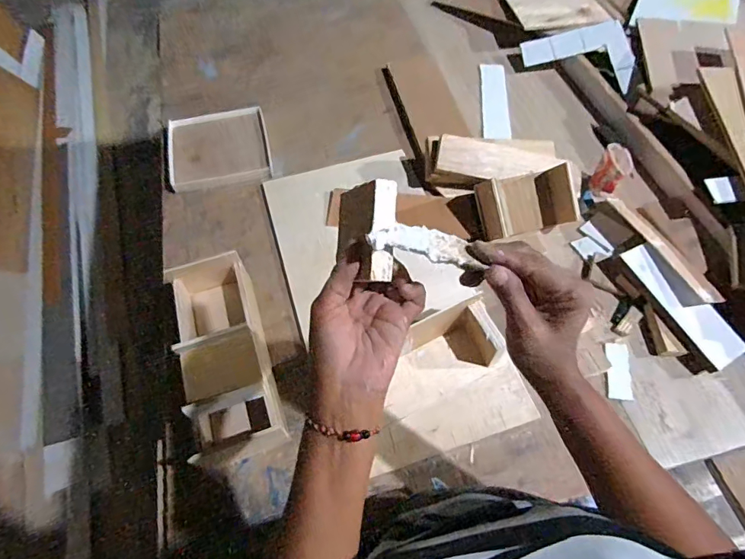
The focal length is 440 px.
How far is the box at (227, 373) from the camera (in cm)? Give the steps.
Endpoints: (191, 262), (240, 460)
True span ≈ 26.1 cm
Span in pixels = sqrt((240 - 191)^2 + (460 - 262)^2) = 204 px
Distance = focal length * true span / span in pixels = 440 * 26.1 / 204 = 56.3 cm
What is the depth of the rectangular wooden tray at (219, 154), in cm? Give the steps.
Endpoints: (165, 158), (268, 140)
True span ≈ 18.9 cm
Span in pixels = sqrt((268 - 165)^2 + (158 - 140)^2) = 105 px
Distance = focal length * true span / span in pixels = 440 * 18.9 / 105 = 79.2 cm
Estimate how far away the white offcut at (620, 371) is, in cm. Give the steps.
Endpoints: (617, 342), (620, 400)
True span ≈ 7.7 cm
Span in pixels = sqrt((620 - 617)^2 + (400 - 342)^2) = 58 px
Distance = focal length * true span / span in pixels = 440 * 7.7 / 58 = 58.4 cm
